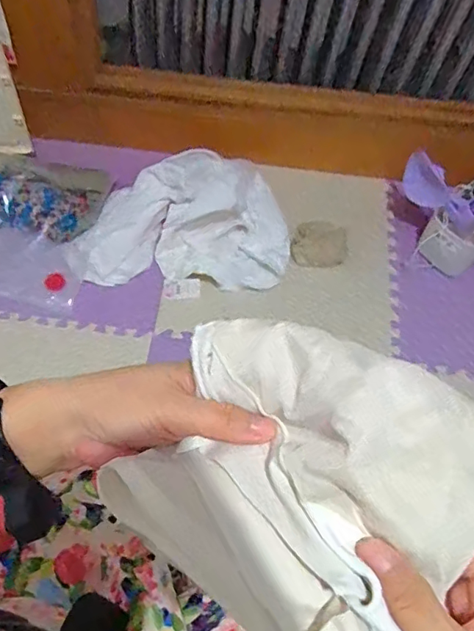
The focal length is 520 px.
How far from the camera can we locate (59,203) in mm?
1255

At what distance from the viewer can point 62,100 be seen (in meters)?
1.359

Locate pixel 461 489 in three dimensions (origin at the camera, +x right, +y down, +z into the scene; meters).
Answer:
(0.099, 0.078, 0.231)

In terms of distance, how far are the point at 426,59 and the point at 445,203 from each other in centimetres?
35.7

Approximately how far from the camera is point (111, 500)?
242mm

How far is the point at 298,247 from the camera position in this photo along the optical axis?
1344 mm

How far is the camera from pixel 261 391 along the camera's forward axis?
10.91 inches

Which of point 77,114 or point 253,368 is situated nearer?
point 253,368

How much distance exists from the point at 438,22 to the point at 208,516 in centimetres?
138.4

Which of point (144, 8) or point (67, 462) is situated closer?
point (67, 462)

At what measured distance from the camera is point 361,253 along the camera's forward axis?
1478 mm

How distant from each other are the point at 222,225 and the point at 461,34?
685mm

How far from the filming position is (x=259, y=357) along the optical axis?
278 millimetres

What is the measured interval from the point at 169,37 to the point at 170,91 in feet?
0.493

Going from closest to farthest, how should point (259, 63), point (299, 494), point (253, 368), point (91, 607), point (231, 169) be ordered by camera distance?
point (299, 494), point (253, 368), point (91, 607), point (231, 169), point (259, 63)

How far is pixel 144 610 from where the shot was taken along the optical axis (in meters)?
0.450

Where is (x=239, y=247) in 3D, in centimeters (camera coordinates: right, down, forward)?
(0.1, -16.5, 134.4)

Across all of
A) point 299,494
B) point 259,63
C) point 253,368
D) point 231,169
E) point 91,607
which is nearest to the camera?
point 299,494

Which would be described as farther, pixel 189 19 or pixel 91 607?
pixel 189 19

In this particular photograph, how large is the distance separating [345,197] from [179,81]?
533mm

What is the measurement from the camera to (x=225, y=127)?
59.82 inches

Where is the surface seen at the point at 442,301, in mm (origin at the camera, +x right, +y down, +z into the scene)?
(507, -27, 1353)

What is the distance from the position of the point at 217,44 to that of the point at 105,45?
0.315 metres
